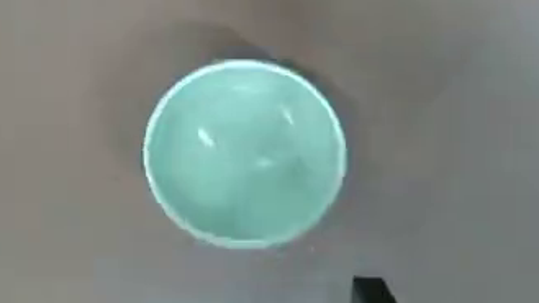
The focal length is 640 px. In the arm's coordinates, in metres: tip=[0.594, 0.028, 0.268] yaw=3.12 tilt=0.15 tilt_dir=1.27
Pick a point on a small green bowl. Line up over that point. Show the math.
Small green bowl: pixel (244, 154)
Going straight down, the gripper lands at: (209, 63)
Offset right in the image ≈ 0.023 m
Offset up in the image ≈ -0.070 m
Image right, in the arm's axes = (cos(yaw), sin(yaw)) = (cos(3.12), sin(3.12)) = (-1.000, 0.022)
Image up, in the arm's axes = (-sin(yaw), cos(yaw)) = (-0.022, -1.000)
Move = offset right × image right + offset up × image up = 0.023 × (-1.000, 0.022) + (-0.070) × (-0.022, -1.000) = (-0.021, 0.071) m
New position = tip + move = (0.594, 0.028) + (-0.021, 0.071) = (0.573, 0.099) m
Distance to move = √((-0.021)² + 0.071²) = 0.074 m
Lined up before the move (within 0.02 m)? 0.074 ≥ 0.02, so no
